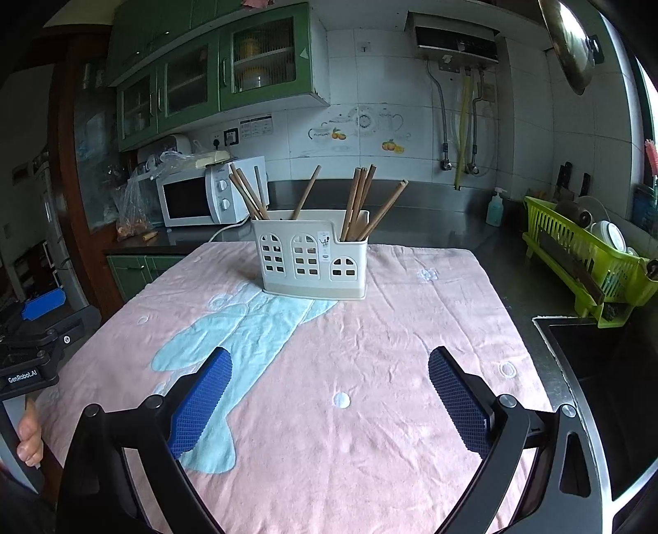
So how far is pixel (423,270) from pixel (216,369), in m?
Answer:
approximately 0.506 metres
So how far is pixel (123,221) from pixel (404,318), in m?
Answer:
approximately 1.363 metres
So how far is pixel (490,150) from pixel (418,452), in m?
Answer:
approximately 1.215 metres
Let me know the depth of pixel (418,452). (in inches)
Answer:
approximately 7.9 inches
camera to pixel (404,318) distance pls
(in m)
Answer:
approximately 0.393 metres
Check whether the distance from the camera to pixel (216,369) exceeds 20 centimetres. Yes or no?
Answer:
no
